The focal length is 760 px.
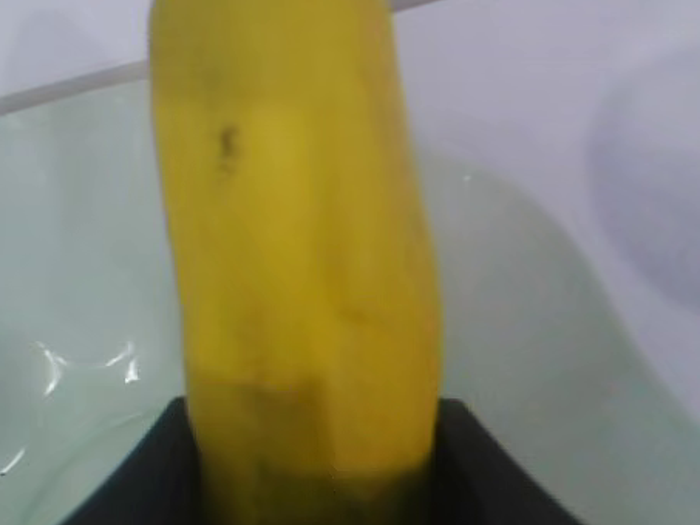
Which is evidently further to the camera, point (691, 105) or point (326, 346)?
point (691, 105)

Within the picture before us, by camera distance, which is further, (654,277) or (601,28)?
(601,28)

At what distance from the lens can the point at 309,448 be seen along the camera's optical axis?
0.093 m

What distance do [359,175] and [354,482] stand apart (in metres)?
0.038

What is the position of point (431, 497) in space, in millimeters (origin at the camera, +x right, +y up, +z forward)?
(11, -32, 106)

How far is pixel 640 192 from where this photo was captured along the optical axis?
21.8 centimetres

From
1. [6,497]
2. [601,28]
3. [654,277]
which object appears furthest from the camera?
[601,28]

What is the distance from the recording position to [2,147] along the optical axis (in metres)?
0.160

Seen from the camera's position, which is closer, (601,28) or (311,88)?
(311,88)

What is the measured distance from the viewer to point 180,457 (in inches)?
3.80

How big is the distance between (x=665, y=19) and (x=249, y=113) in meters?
0.187

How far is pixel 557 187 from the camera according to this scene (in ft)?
0.715

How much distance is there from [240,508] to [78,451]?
10.8 centimetres

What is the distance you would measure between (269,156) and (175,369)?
11.5cm

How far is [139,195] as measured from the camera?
0.571 feet

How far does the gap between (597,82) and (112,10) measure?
14.9cm

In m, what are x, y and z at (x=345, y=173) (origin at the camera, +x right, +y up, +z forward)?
(-0.001, 0.011, 0.095)

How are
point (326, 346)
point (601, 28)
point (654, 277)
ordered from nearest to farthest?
point (326, 346)
point (654, 277)
point (601, 28)

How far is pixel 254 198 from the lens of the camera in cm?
9.3

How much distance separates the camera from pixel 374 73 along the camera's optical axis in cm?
10.1

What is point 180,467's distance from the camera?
0.310 ft

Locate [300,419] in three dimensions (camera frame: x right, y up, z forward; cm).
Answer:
(-0.6, -1.9, 9.3)

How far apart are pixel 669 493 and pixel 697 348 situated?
0.038m
